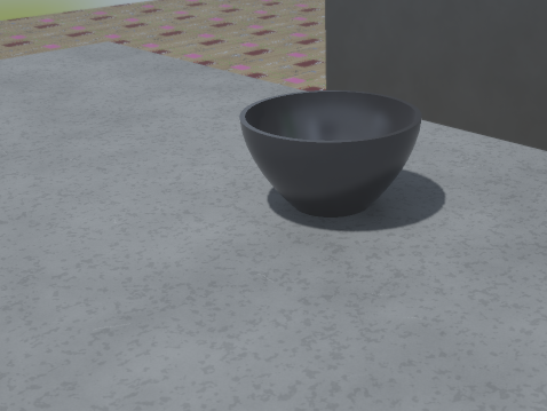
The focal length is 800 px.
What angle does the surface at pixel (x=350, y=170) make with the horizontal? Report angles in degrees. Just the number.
70

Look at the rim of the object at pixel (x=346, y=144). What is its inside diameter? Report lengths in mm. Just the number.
93

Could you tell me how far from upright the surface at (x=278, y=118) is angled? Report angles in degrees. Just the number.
16

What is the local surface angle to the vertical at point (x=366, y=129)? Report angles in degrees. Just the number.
24

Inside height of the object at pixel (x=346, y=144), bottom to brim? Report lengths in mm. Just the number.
49

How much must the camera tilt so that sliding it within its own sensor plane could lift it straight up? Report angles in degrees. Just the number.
23

